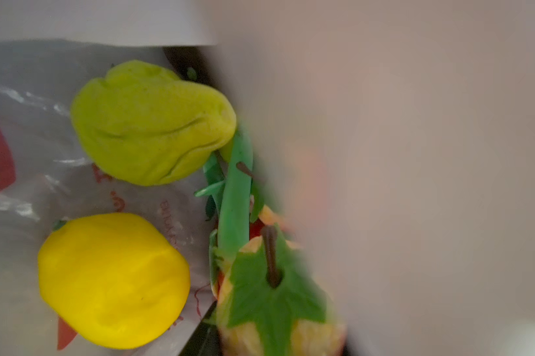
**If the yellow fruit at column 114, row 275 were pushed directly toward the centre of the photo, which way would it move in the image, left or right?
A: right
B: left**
A

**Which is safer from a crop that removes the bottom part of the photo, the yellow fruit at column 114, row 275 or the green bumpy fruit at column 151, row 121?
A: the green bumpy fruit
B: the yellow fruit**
A

